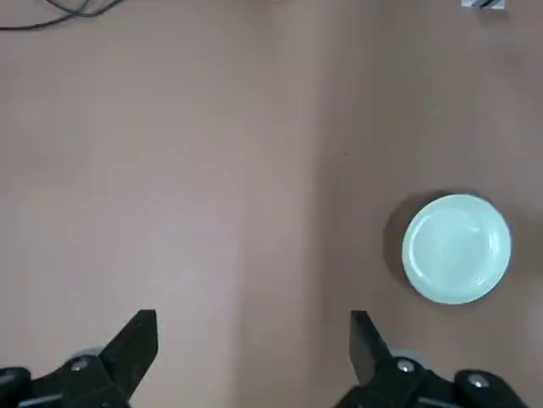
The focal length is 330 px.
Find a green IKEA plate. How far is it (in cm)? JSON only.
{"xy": [456, 240], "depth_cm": 60.2}
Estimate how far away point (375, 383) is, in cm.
8.7
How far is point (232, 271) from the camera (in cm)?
60.4
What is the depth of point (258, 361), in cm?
61.9
